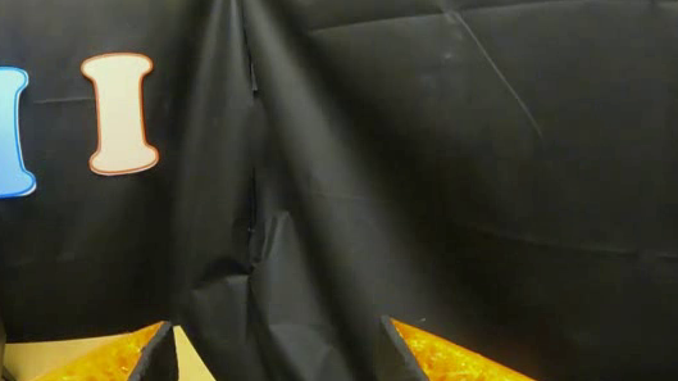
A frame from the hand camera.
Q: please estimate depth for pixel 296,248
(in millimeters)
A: The camera is 969 mm from pixel 296,248.
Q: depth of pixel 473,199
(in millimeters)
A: About 611 mm.
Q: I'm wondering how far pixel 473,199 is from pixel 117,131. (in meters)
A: Around 0.762 m.
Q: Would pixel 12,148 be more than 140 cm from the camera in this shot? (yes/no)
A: No.
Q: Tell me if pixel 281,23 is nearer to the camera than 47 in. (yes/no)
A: Yes.
